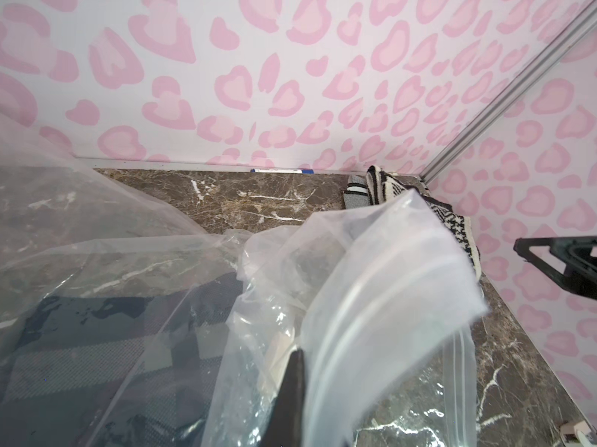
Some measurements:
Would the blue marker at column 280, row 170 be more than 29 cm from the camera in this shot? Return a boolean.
true

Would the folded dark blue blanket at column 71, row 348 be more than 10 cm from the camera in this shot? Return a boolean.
true

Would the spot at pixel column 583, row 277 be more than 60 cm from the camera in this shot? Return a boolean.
false

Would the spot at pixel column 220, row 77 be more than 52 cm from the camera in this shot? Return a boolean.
false

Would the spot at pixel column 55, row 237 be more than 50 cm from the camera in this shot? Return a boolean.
false

